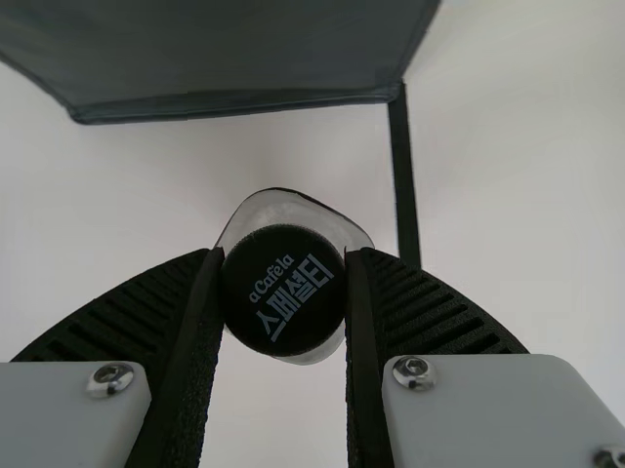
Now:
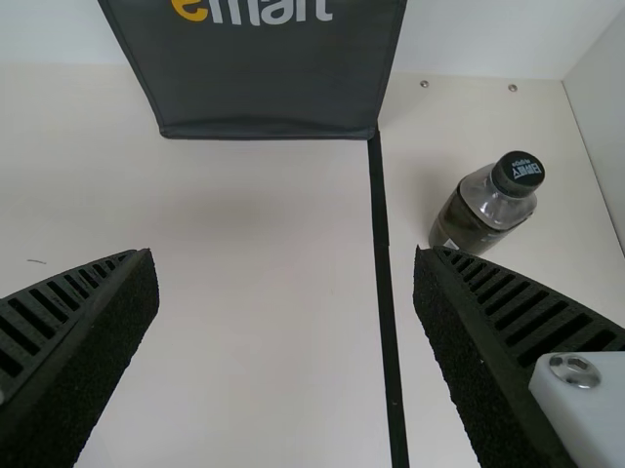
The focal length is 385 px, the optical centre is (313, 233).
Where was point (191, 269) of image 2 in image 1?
hidden
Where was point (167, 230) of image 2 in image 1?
[108, 278]
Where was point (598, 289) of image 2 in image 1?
out of view
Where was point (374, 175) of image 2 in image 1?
[399, 164]
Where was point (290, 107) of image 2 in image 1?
[263, 75]
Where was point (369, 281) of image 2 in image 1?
hidden
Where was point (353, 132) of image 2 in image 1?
[365, 92]
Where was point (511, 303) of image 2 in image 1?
on the gripper
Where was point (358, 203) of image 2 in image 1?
[378, 213]
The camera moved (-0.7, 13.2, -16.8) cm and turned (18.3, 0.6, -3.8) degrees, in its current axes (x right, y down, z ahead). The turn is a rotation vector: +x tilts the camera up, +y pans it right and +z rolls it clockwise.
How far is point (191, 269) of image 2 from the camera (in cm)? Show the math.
Same point in image 1: hidden, so can't triangulate
Estimated depth: about 44.9 cm
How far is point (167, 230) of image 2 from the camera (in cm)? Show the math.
Same point in image 1: (108, 278)
Lens distortion: small
With the camera's turn undone = (108, 278) rotated by (-18.3, -0.6, 3.8) degrees = (77, 397)
Shift in y = 397 - 230 = 167 px
Pixels from centre = 397 - 233 = 164 px
Depth = (focal length * move down - pixels from centre * move ahead) / shift = (385 * 13.2 - 164 * (-16.8)) / 167 = (5082 - (-2755.2)) / 167 = 7837.2 / 167 = 46.9 cm
